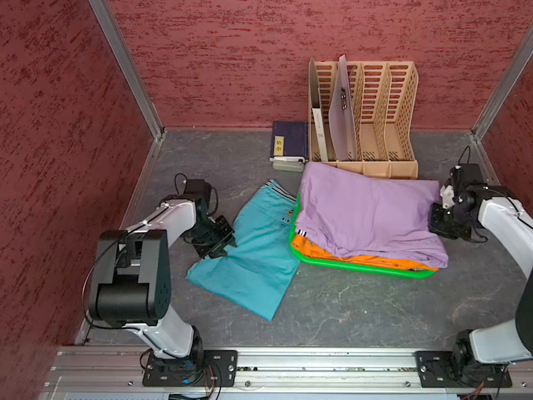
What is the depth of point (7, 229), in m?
0.638
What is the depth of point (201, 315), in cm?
83.5
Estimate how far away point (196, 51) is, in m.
1.025
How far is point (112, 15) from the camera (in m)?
0.922
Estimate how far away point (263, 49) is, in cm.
101.2
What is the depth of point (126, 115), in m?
1.067
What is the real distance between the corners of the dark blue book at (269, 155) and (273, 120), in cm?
15.4
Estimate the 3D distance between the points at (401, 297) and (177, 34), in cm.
95.4
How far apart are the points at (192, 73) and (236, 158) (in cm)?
31.1
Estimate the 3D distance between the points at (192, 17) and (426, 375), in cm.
107.0
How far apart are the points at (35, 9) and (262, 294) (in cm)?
80.6
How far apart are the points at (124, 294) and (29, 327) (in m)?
0.423
